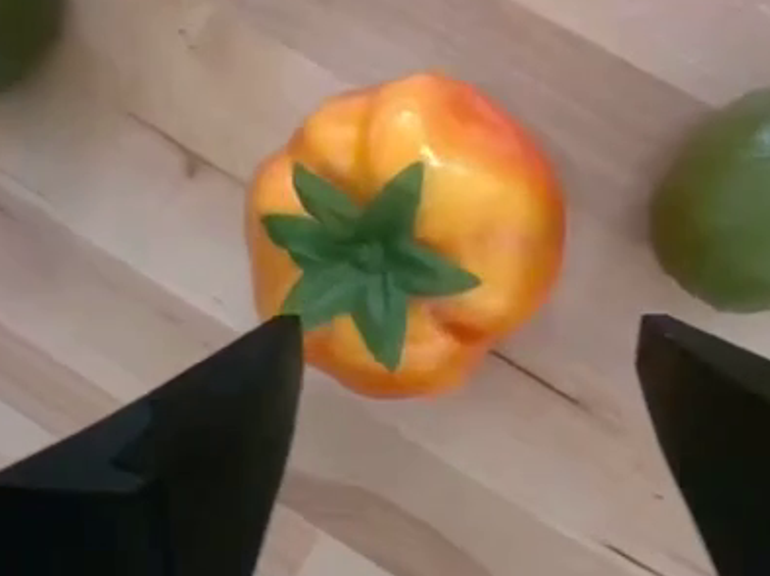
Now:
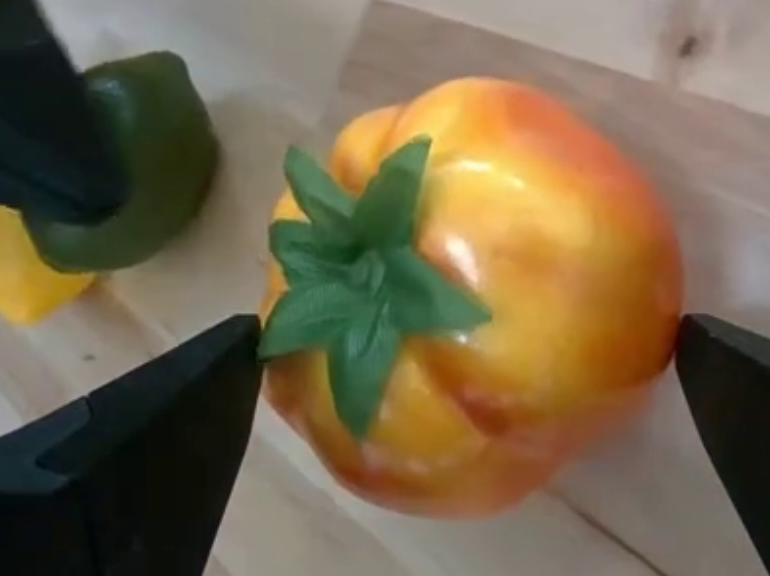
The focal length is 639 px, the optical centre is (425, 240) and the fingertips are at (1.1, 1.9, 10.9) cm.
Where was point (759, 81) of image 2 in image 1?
[565, 1]
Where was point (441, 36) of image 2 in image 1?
out of view
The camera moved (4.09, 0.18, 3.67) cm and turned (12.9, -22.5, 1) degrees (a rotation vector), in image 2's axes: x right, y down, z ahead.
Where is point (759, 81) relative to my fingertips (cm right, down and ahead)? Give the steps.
Match in image 1: (565, 1)
Lens distortion: small
With the camera's turn undone = (565, 1) rotated by (-12.9, 22.5, -1) degrees = (847, 124)
Shift in x = 847 − 759 = 88 px
Pixels from centre = 847 − 425 = 422 px
Depth = (focal length × move right − pixels from centre × move ahead) ÷ shift = (639 × 4.09 − 422 × 3.67) ÷ 88 = (2613.51 − 1548.74) ÷ 88 = 1064.77 ÷ 88 = 12.1 cm
Right of the camera = (x − centre x) × depth ÷ focal length = (759 − 425) × 12.1 ÷ 639 = 6.3 cm
Down from the camera = (y − centre y) × depth ÷ focal length = (81 − 240) × 12.1 ÷ 639 = -3.0 cm
Offset = (right, down, depth) − fingertips = (6.3, -3.0, 12.1) − (1.1, 1.9, 10.9) = (5.2, -4.9, 1.2) cm
Between the fingers? no
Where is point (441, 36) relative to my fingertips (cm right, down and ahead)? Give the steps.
Match in image 1: out of view, so can't triangulate
Depth ≈ 17.3 cm
Right of the camera = (x − centre x) × depth ÷ focal length = (441 − 425) × 17.3 ÷ 639 = 0.4 cm
Down from the camera = (y − centre y) × depth ÷ focal length = (36 − 240) × 17.3 ÷ 639 = -5.5 cm
Offset = (right, down, depth) − fingertips = (0.4, -5.5, 17.3) − (1.1, 1.9, 10.9) = (-0.7, -7.4, 6.4) cm
Between the fingers? no
